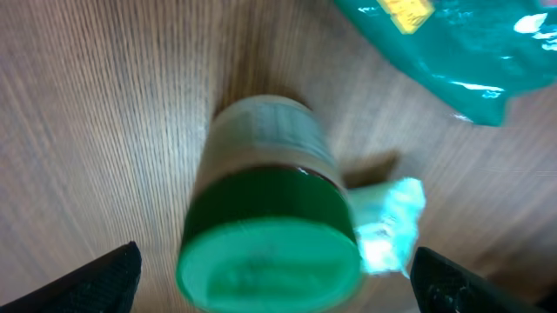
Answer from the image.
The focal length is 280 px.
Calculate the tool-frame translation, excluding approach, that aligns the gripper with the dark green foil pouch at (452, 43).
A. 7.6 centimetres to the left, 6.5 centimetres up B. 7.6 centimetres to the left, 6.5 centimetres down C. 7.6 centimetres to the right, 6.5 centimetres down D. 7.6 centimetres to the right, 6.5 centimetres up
D.
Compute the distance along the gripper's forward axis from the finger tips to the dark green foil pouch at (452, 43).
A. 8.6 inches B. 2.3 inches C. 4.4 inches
B.
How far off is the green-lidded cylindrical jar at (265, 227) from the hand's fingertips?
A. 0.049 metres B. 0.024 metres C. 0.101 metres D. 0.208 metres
B.
